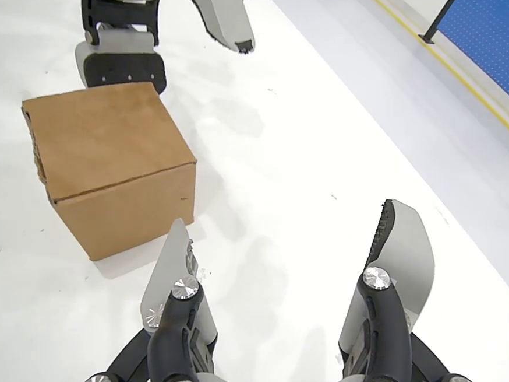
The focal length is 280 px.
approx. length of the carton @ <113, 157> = 10.9 centimetres.
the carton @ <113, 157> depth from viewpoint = 16.3 centimetres.
